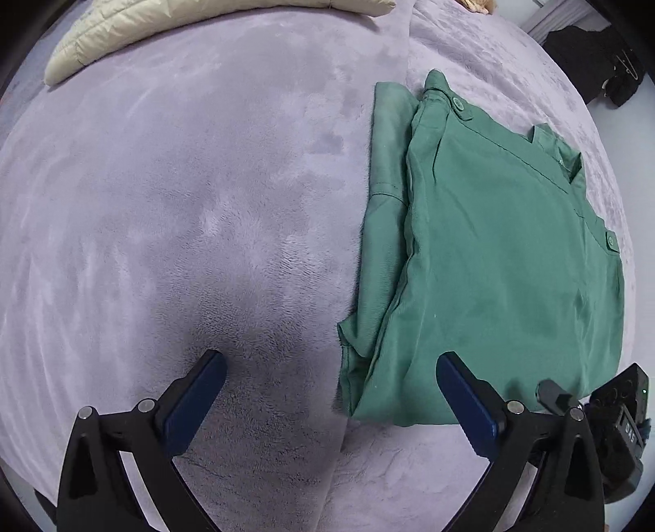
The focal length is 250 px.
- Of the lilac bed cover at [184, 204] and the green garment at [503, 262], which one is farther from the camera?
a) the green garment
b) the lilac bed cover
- a)
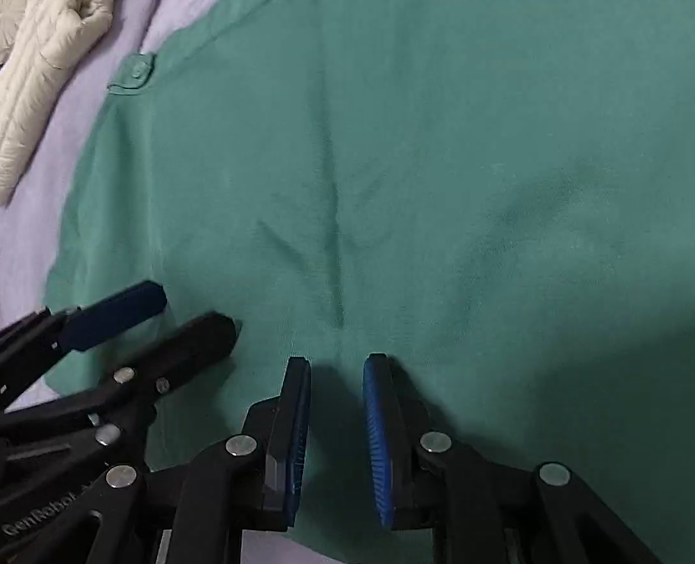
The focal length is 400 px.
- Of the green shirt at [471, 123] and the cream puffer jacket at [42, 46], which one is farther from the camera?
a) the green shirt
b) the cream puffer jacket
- b)
